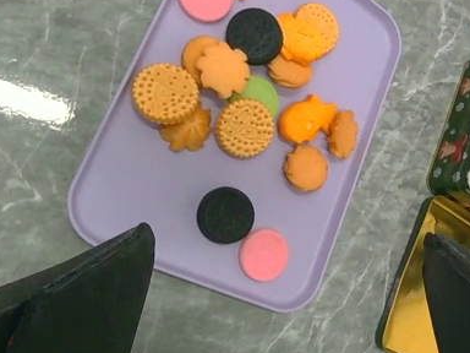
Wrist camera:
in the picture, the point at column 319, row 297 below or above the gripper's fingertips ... below
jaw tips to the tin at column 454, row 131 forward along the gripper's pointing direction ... 290mm
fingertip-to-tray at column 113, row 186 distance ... 244mm
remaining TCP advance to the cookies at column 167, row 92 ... 195mm
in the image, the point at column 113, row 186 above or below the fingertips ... above
